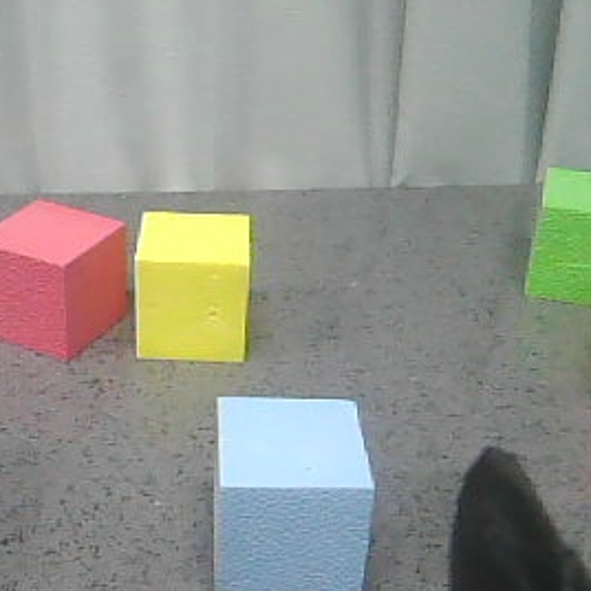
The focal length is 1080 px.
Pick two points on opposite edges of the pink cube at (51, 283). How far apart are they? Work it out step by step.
Physical span ≈ 8.8 cm
Endpoints: (51, 203), (51, 353)
Span in the image = 353 - 203 = 150 px
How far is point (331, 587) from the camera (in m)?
0.438
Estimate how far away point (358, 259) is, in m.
0.699
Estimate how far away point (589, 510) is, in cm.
49.1
